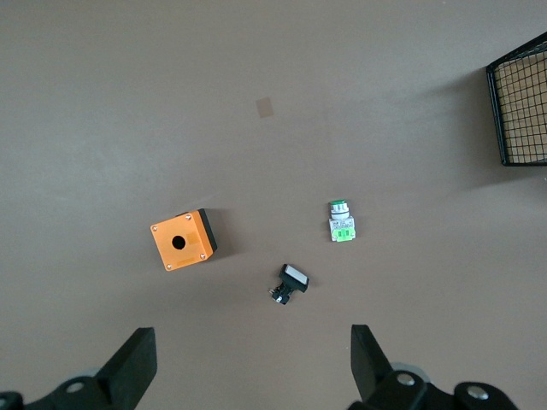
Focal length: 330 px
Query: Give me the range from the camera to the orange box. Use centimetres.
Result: 50.2 cm.
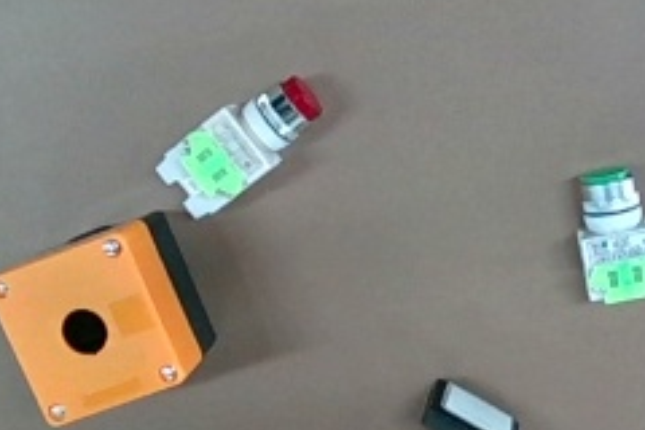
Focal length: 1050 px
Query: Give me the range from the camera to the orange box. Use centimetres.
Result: 47.6 cm.
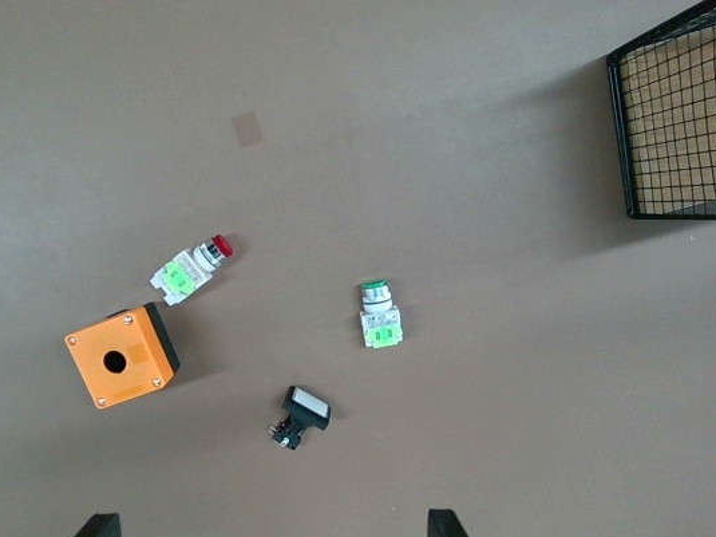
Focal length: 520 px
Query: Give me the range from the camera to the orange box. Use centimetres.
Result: 48.2 cm.
